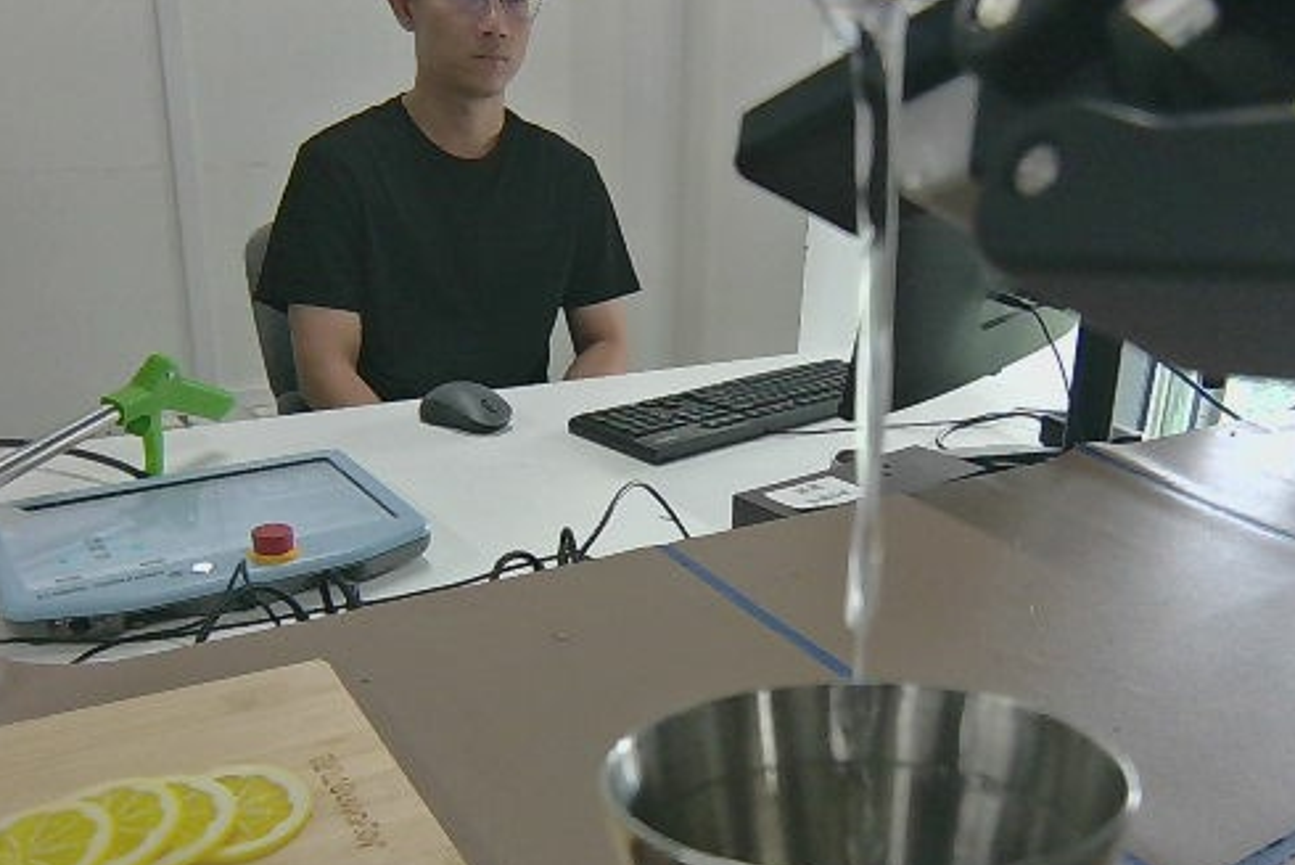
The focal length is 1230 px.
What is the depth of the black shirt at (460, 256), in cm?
162.2
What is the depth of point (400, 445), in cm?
123.7
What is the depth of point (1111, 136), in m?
0.115
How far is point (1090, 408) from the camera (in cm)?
109.5
